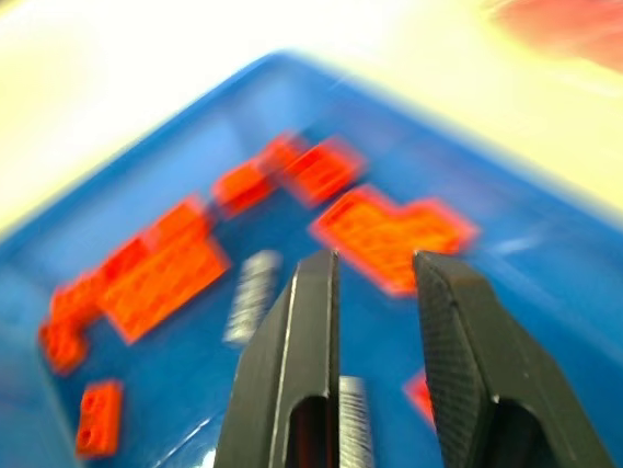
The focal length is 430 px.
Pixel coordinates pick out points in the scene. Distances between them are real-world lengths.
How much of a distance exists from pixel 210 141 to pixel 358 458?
19.5 centimetres

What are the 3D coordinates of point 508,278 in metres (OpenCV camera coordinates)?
(0.082, 0.019, 0.180)

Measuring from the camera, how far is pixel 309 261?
85 mm

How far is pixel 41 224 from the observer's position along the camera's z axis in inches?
9.02

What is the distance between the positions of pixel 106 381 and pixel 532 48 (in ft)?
1.039

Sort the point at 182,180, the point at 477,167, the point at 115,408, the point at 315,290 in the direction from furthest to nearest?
the point at 182,180 → the point at 115,408 → the point at 477,167 → the point at 315,290

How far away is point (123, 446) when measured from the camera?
7.87 inches

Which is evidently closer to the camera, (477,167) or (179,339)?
(477,167)

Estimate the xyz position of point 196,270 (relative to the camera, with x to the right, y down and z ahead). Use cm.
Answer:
(-6.4, 2.0, 24.0)

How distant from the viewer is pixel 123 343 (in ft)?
0.757

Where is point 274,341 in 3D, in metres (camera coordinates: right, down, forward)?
(-0.006, 0.017, 0.068)

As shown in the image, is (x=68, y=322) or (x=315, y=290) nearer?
(x=315, y=290)

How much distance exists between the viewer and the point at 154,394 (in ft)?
0.689

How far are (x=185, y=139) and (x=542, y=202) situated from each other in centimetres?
19.7

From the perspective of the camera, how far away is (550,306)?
0.562 feet

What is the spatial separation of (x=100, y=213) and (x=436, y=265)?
21.6 centimetres

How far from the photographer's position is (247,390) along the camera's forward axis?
0.063 metres

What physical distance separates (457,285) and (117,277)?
0.218 metres

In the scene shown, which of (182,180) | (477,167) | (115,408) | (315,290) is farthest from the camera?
(182,180)

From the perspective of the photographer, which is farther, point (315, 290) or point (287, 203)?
point (287, 203)

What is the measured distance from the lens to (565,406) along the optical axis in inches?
2.33

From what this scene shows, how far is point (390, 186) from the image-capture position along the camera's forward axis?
0.222 meters

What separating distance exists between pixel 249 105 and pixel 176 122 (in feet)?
0.149
